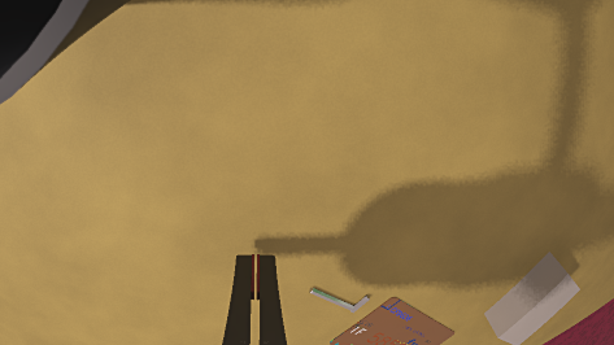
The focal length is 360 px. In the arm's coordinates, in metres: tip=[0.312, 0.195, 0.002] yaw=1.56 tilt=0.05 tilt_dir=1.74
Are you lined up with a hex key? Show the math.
Hex key: pixel (339, 301)
Where the gripper would land: (254, 243)
Gap right in the image: about 0.046 m
Gap up in the image: about -0.043 m
Image right, in the arm's axes = (cos(yaw), sin(yaw)) = (cos(1.56), sin(1.56)) = (0.011, 1.000)
Image up, in the arm's axes = (-sin(yaw), cos(yaw)) = (-1.000, 0.011)
Move = gap right * image right + gap up * image up = 0.046 * (0.011, 1.000) + (-0.043) * (-1.000, 0.011) = (0.044, 0.046) m
New position = tip + move = (0.312, 0.195) + (0.044, 0.046) = (0.356, 0.241) m
Distance to move = sqrt(0.044^2 + 0.046^2) = 0.064 m
Lined up (within 0.02 m)? 0.064 >= 0.02, so no
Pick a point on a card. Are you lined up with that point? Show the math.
Card: pixel (393, 335)
Where the gripper would land: (254, 243)
Gap right in the image: about 0.093 m
Gap up in the image: about -0.085 m
Image right, in the arm's axes = (cos(yaw), sin(yaw)) = (cos(1.56), sin(1.56)) = (0.011, 1.000)
Image up, in the arm's axes = (-sin(yaw), cos(yaw)) = (-1.000, 0.011)
Move = gap right * image right + gap up * image up = 0.093 * (0.011, 1.000) + (-0.085) * (-1.000, 0.011) = (0.086, 0.092) m
New position = tip + move = (0.312, 0.195) + (0.086, 0.092) = (0.398, 0.287) m
Distance to move = sqrt(0.086^2 + 0.092^2) = 0.126 m
Lined up (within 0.02 m)? 0.126 >= 0.02, so no
